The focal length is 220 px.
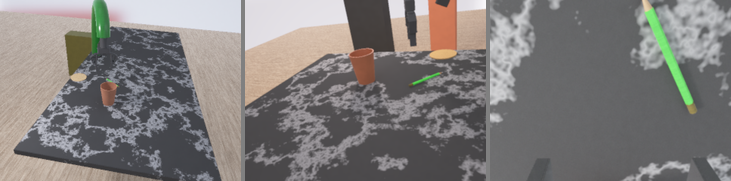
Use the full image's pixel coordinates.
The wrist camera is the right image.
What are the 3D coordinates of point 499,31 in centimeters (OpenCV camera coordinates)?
(-10.4, -5.4, 20.6)

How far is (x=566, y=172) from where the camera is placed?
28.4cm

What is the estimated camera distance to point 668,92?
0.241 meters

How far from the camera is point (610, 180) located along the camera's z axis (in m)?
0.293

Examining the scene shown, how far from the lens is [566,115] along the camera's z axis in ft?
0.814

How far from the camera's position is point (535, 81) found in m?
0.229

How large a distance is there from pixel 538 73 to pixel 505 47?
39mm

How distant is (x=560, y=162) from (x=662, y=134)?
13.1cm

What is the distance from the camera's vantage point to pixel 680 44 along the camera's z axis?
21.9cm

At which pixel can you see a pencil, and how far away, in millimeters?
[668,54], 215 millimeters

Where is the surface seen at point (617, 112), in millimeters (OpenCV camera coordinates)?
(8, 25, 249)

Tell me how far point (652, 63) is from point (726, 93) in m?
0.090

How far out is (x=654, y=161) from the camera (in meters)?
0.282

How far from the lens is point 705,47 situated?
8.72 inches
